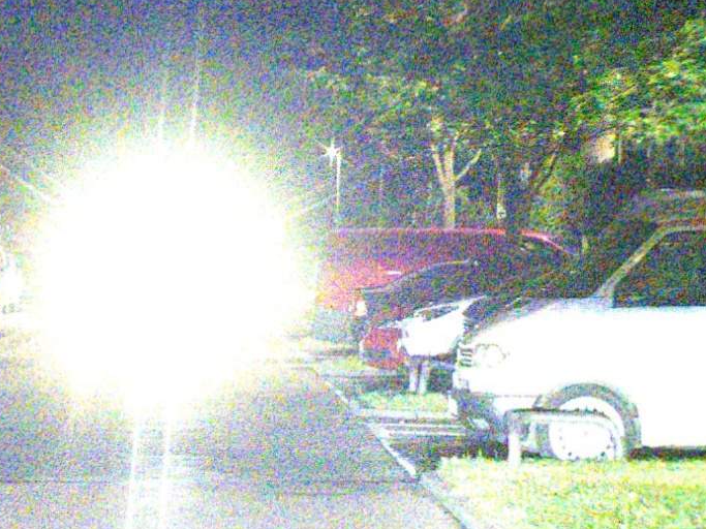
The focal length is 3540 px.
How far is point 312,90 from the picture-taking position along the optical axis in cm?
5516

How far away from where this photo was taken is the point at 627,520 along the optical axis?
62.7 feet

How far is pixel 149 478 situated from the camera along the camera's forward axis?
2431cm

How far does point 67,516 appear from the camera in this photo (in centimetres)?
2056

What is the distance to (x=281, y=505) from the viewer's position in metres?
21.7

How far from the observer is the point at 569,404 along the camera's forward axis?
24307 mm

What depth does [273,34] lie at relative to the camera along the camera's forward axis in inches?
2659

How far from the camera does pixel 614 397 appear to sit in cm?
2415

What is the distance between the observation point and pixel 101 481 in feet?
79.0
